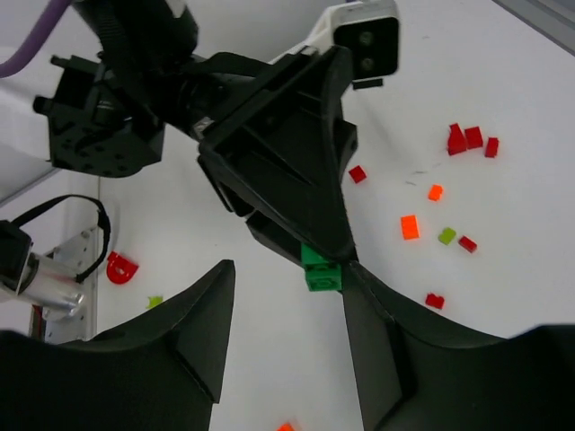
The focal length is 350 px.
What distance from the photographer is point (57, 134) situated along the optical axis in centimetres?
24.2

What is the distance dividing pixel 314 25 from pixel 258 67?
1.775 ft

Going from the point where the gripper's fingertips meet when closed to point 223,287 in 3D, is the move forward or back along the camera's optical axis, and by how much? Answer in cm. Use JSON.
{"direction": "back", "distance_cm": 2.3}

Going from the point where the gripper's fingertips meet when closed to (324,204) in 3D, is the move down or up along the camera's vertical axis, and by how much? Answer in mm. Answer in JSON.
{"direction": "up", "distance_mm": 28}

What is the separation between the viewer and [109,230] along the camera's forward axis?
0.553 metres

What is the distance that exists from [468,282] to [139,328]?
0.326 m

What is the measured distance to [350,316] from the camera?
0.425ft

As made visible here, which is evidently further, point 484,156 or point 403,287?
point 484,156

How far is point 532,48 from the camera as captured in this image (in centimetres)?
42.5

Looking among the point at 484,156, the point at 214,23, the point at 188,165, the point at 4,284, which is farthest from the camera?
the point at 214,23

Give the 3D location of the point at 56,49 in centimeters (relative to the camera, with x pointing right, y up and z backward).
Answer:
(-39.9, 28.5, -58.6)

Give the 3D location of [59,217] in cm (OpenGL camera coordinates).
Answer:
(-43.1, 0.4, -64.3)

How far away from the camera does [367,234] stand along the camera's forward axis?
0.399 meters

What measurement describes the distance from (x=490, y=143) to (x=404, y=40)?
0.766 feet

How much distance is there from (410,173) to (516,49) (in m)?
0.212

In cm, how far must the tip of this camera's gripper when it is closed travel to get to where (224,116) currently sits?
8.7

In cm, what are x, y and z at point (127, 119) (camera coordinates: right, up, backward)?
(-11.5, 6.9, -24.3)

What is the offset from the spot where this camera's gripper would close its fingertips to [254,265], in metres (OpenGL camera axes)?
(-0.046, -0.035, -0.290)

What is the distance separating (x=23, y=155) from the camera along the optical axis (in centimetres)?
72.8

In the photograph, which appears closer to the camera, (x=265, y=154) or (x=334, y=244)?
(x=334, y=244)

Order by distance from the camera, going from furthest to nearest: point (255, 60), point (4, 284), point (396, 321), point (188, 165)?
point (188, 165) > point (4, 284) > point (255, 60) > point (396, 321)

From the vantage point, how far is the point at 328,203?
0.157 m

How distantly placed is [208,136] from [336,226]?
0.254ft

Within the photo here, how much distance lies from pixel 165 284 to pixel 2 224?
8.14 inches

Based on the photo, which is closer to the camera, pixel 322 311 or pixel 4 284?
pixel 322 311

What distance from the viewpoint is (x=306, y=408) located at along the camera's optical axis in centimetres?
34.0

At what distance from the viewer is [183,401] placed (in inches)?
3.16
